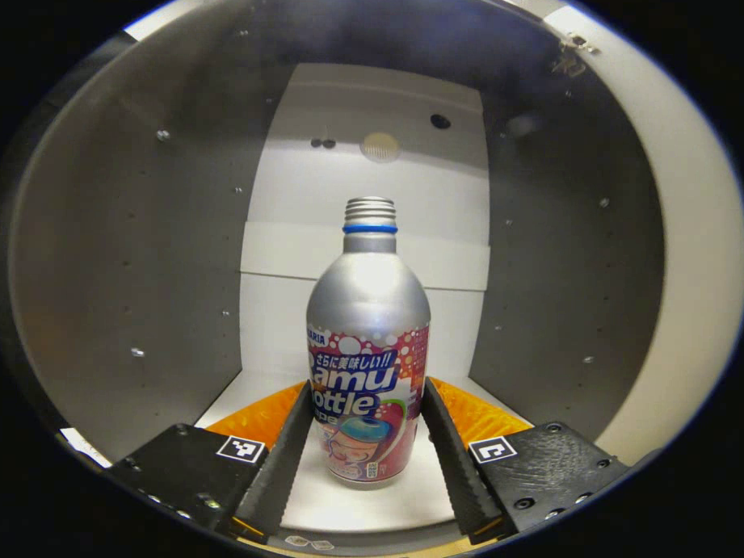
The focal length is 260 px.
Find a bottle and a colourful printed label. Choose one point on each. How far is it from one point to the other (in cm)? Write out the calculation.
Bottle: at (367, 312), depth ≈ 9.4 cm
Colourful printed label: at (364, 367), depth ≈ 9.3 cm
Difference in the image plane ≈ 2.4 cm
Depth difference = 9.4 - 9.3 = 0.1 cm
Straight-line distance = √(difference in the image plane² + depth difference²) = √(2.4² + 0.1²) = 2.4 cm
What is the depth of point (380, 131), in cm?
32.1
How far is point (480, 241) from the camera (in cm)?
33.0
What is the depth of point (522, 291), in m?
0.253
